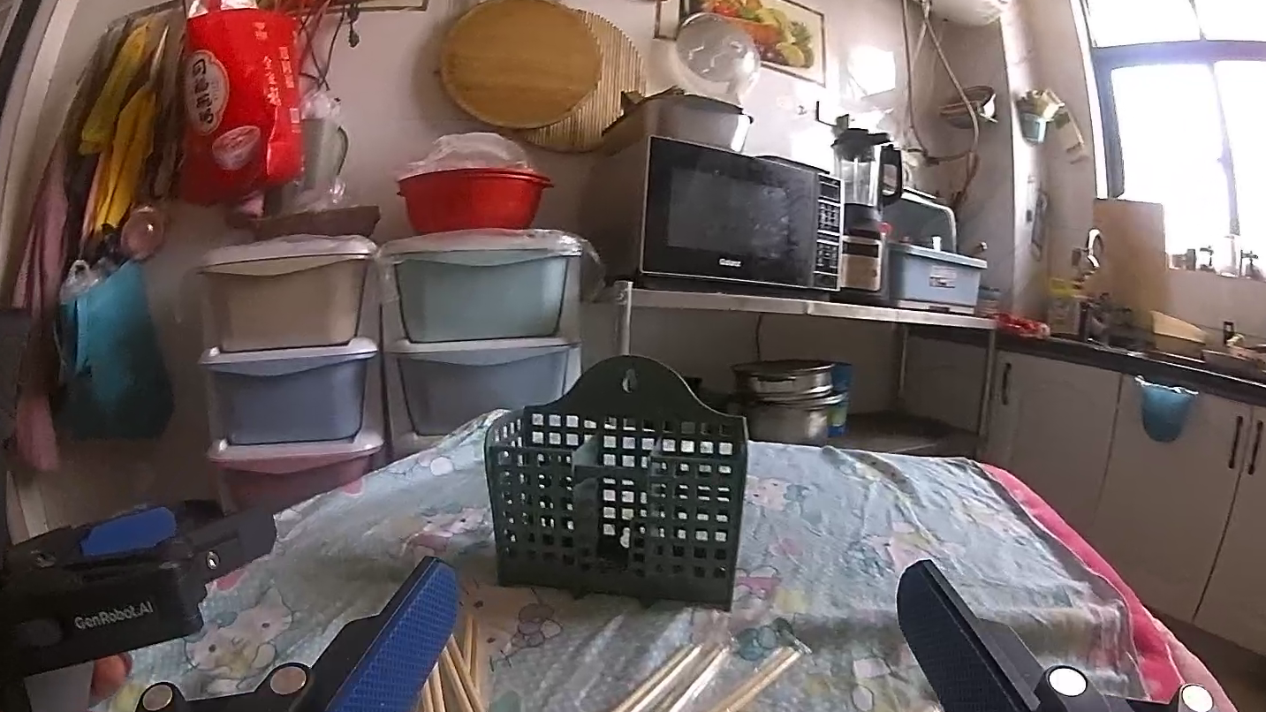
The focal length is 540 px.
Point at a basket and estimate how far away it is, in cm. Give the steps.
Pixel: (617, 487)
Opposite edges: (486, 462), (744, 489)
Span in pixels = √((744 - 486)² + (489 - 462)²) = 259 px
Physical span ≈ 17.3 cm
Distance from the camera = focal length · physical span / span in pixels = 540 · 17.3 / 259 = 36.1 cm
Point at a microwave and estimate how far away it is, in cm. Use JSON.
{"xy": [685, 211], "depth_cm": 93.2}
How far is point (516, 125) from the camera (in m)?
1.040
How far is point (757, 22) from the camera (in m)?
1.273
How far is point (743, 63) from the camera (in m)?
1.202
